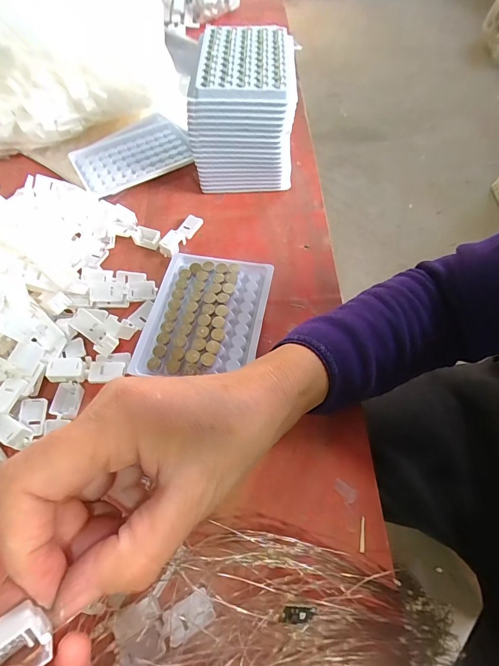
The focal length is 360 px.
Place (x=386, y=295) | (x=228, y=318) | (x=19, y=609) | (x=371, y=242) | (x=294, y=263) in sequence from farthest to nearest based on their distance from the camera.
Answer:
(x=371, y=242) → (x=294, y=263) → (x=228, y=318) → (x=386, y=295) → (x=19, y=609)

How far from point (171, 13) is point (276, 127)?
1.629 ft

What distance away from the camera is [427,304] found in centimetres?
26.6

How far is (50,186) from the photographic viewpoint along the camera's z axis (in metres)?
0.350

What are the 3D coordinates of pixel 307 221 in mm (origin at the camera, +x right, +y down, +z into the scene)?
(60, -115, 366)

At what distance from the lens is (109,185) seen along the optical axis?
379mm

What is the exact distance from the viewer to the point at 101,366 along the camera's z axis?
0.281 metres

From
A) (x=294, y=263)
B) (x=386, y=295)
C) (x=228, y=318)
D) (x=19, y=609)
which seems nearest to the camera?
(x=19, y=609)

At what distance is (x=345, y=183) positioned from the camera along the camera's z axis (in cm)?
119.9

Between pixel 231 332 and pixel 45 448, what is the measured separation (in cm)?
19.7

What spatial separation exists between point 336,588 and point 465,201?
1.270 metres

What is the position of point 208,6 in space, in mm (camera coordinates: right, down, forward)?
(-71, -569, 621)

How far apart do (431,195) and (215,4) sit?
81.9 cm

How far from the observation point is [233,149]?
349mm

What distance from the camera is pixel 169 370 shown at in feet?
0.928

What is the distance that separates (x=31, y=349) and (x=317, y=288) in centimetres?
24.0

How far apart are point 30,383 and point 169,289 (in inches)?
5.24

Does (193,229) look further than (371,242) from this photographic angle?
No

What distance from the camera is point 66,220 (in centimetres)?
34.5

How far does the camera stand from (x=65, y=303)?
288mm

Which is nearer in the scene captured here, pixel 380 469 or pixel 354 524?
pixel 354 524

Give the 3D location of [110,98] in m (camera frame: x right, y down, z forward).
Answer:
(-0.164, -0.278, 0.422)

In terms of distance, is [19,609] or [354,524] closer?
[19,609]
